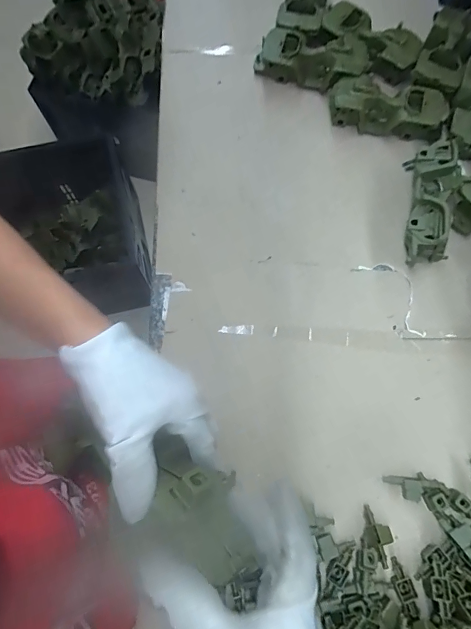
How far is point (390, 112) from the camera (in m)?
0.618
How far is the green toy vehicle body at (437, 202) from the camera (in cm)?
59.0
